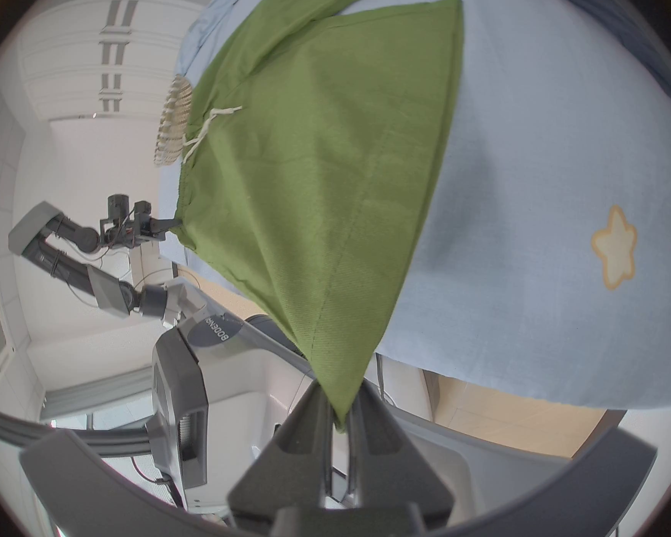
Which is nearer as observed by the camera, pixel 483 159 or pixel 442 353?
pixel 483 159

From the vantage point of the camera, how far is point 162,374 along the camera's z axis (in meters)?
0.16

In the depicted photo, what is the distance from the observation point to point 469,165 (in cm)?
8.5

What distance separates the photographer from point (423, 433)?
0.10m

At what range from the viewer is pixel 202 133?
0.25 m

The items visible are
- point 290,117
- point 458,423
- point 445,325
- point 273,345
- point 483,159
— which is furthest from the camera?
point 458,423

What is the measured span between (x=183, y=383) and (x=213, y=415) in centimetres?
4.3

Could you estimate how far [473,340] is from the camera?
0.09 meters

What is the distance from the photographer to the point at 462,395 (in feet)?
1.64

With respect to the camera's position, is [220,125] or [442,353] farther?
[220,125]

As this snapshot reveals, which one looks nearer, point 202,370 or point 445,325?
point 445,325

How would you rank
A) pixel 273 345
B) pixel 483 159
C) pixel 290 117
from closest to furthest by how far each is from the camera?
1. pixel 483 159
2. pixel 290 117
3. pixel 273 345

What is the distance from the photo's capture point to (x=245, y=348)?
193 mm

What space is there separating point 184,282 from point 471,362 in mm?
545

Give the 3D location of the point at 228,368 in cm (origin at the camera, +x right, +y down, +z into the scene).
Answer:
(-10.8, 10.0, 17.1)

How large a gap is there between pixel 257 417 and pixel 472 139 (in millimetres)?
278

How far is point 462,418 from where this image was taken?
49.7 cm

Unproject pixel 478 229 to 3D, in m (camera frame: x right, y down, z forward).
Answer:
(0.073, -0.021, 0.087)

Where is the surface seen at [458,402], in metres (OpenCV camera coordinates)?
(0.410, 0.436, 0.507)

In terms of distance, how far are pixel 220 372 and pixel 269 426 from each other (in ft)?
0.24

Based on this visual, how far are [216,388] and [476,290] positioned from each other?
0.23 m

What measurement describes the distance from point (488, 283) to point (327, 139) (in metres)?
0.13

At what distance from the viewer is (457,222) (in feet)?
0.31
